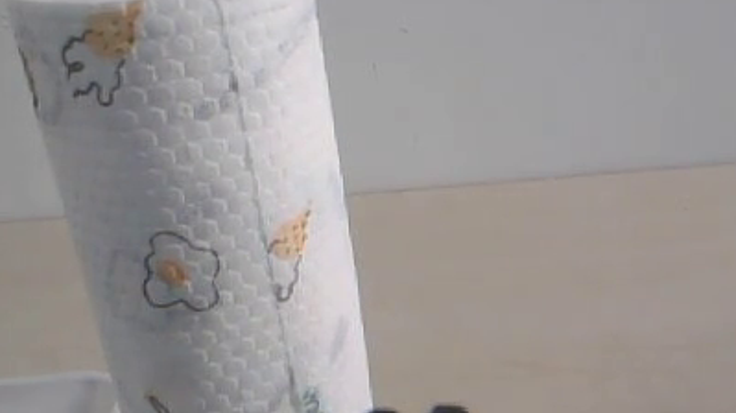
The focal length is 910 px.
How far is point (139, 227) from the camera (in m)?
0.24
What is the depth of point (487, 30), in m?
0.65
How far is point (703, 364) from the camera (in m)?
0.48
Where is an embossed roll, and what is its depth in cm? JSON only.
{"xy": [176, 70], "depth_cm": 22.3}
